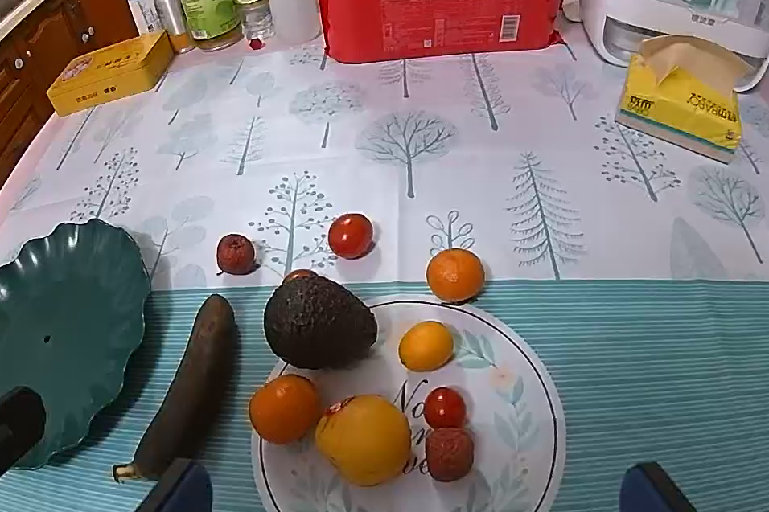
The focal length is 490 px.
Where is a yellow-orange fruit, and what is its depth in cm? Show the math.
Pixel: (363, 440)
Endpoints: (336, 404), (399, 475)
Size in pixels = sqrt((399 - 336)^2 + (475 - 404)^2) = 95 px
True size: about 5.2 cm
Distance from the camera = focal length * true size / size in pixels = 490 * 5.2 / 95 = 26.8 cm
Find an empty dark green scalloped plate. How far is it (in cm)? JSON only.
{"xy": [51, 340], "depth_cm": 33.6}
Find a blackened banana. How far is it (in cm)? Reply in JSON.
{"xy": [192, 384], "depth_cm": 29.1}
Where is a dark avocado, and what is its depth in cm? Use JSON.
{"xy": [318, 321], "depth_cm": 29.0}
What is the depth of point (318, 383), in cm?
32.1
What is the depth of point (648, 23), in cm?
43.6
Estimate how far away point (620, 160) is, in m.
0.424
